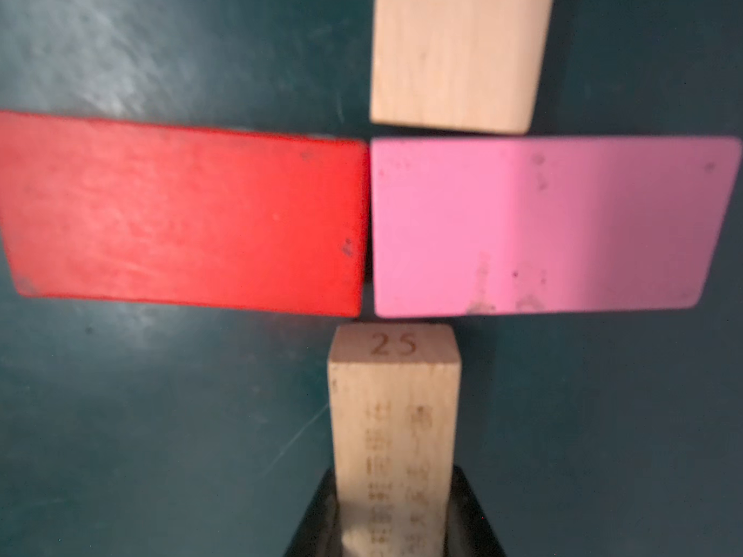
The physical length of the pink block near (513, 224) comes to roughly 6.5cm.
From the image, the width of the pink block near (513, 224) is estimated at 3.0cm.
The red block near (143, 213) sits 6.1cm from the camera.
